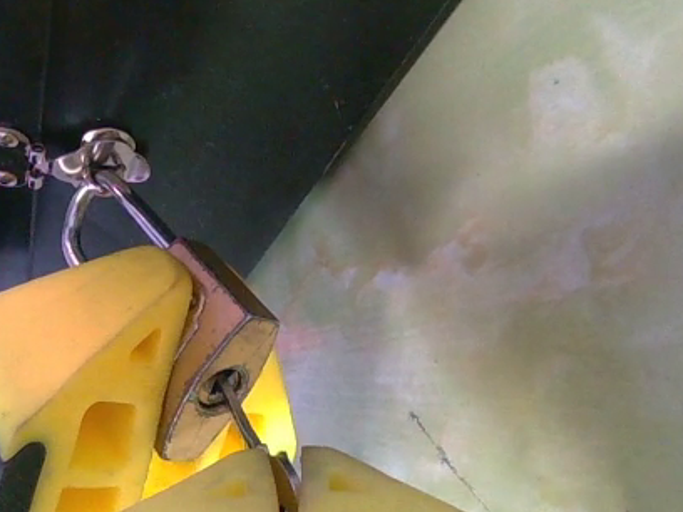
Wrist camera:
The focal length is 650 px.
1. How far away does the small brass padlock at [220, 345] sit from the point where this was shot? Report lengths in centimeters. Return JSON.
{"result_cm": 10.2}
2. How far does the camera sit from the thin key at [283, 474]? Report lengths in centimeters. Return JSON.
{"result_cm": 8.4}
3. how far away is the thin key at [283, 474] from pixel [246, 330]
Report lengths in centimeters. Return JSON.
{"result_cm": 2.7}
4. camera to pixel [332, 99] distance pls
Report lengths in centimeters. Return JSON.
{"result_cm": 14.7}
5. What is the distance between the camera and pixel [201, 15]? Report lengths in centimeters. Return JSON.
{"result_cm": 11.6}
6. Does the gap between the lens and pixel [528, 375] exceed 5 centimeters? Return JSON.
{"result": true}
